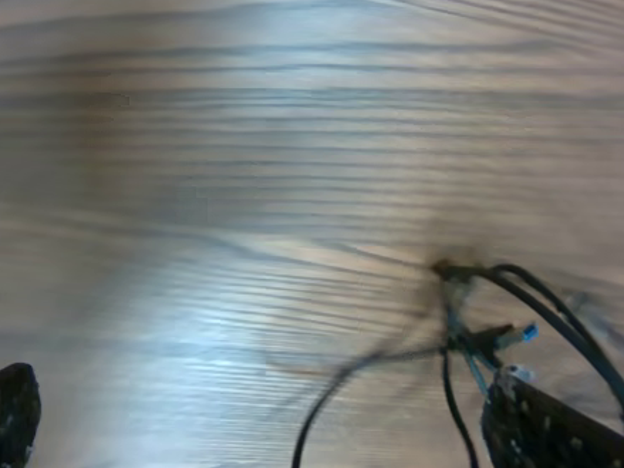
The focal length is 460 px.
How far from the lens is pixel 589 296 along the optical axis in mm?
307

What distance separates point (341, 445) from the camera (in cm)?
31.4

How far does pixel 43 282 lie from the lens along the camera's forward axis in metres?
0.229

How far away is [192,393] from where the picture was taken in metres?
0.274

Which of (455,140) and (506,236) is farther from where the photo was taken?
(506,236)

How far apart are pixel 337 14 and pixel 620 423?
353 mm

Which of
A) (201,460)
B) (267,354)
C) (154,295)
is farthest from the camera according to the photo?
(201,460)

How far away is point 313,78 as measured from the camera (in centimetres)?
22.1

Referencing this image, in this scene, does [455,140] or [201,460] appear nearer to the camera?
[455,140]

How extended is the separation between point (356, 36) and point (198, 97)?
0.260ft

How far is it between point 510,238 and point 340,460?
7.24 inches

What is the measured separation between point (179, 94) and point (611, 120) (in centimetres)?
22.9

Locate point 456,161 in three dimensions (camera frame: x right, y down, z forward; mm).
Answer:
(76, -39, 253)

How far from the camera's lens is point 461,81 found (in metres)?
0.237

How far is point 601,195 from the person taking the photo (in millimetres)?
281

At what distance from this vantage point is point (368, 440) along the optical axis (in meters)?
0.317

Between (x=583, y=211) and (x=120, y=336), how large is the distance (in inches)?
10.83

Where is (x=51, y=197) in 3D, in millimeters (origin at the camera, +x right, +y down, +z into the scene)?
(-128, -18, 214)

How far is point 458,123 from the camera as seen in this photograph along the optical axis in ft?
0.805

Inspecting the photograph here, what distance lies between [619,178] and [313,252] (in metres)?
0.180

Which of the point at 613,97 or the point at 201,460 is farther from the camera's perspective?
the point at 201,460

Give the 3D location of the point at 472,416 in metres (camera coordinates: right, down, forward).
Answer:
(0.109, 0.124, 0.327)

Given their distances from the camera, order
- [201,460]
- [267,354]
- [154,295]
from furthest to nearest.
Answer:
[201,460] > [267,354] > [154,295]
